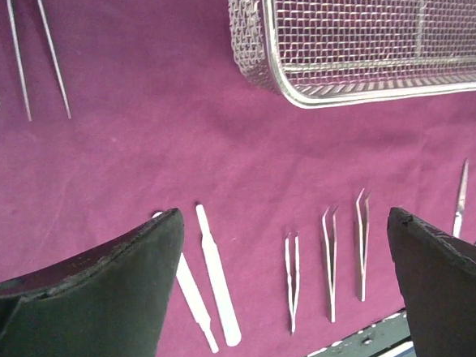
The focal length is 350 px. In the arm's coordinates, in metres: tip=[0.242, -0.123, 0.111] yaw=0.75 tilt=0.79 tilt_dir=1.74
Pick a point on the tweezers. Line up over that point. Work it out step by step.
Tweezers: pixel (362, 214)
Spot straight below the gripper: (213, 167)
Offset right in the image ≈ 0.134 m
Offset up in the image ≈ -0.060 m
Image right, in the arm's axes = (cos(yaw), sin(yaw)) = (cos(0.75), sin(0.75)) = (0.732, 0.682)
Image up, in the arm's axes = (-sin(yaw), cos(yaw)) = (-0.682, 0.732)
Move = offset right × image right + offset up × image up = 0.134 × (0.732, 0.682) + (-0.060) × (-0.682, 0.732) = (0.139, 0.047) m
New position = tip + move = (0.242, -0.123) + (0.139, 0.047) = (0.381, -0.076) m
Distance to move = √(0.139² + 0.047²) = 0.147 m
Lined up before the move (within 0.02 m)? 0.147 ≥ 0.02, so no
